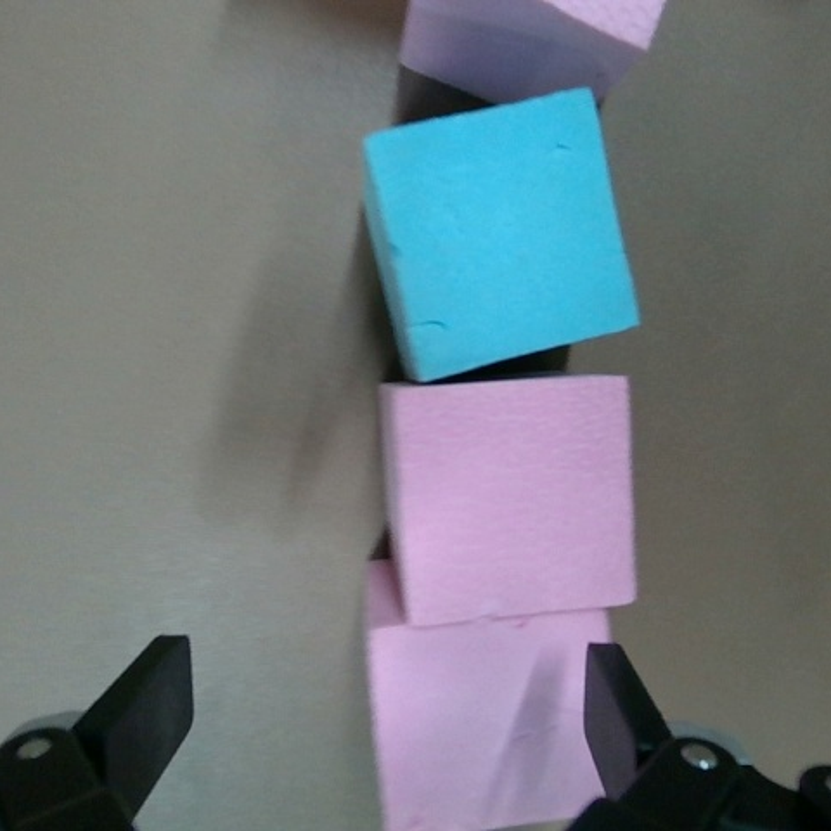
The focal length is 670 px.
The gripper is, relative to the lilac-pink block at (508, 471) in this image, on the left.
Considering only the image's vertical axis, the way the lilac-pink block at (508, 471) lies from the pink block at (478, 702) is up.
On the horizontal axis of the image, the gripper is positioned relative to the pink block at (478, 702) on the left.
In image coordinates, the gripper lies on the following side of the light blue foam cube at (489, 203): left.
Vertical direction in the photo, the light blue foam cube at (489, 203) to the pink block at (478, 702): down.
